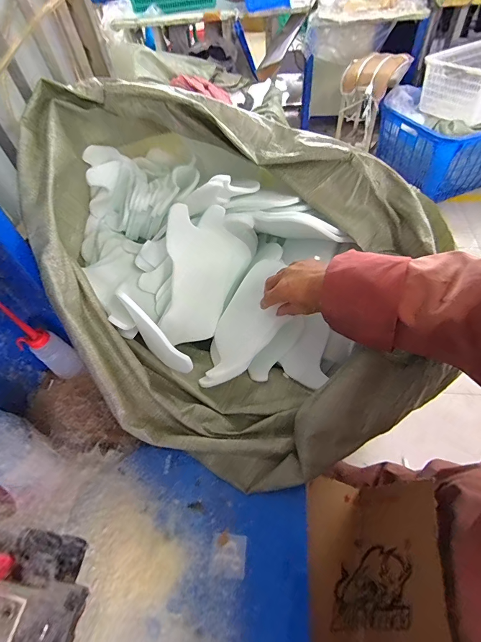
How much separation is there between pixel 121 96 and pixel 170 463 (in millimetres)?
547

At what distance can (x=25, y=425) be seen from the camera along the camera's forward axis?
480mm

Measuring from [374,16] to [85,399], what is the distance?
2.35 metres

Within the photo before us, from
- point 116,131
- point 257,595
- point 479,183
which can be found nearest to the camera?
point 257,595

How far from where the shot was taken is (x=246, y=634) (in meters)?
0.39

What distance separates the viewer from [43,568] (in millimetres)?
203

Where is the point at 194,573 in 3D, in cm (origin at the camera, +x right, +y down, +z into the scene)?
(-5.8, 32.1, 42.5)

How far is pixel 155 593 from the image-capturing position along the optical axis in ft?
1.37

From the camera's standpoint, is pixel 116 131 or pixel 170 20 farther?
pixel 170 20

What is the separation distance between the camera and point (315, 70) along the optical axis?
1.99m

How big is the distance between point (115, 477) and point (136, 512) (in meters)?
0.06

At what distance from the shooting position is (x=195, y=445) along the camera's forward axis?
462 millimetres

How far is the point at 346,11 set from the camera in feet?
5.88

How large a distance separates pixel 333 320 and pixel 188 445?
0.854ft

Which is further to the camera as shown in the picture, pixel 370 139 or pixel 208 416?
pixel 370 139

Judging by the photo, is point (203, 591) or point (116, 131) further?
point (116, 131)

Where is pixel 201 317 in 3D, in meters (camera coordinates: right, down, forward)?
(-0.073, -0.007, 0.628)

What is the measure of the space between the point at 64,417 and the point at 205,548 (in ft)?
1.04

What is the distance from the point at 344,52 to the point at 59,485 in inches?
93.09

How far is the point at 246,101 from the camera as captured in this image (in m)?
2.00

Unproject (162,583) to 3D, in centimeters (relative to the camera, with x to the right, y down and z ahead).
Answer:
(-9.8, 33.1, 42.2)

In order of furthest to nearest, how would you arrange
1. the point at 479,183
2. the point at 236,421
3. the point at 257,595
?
the point at 479,183
the point at 236,421
the point at 257,595

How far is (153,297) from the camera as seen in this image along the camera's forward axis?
62.4cm
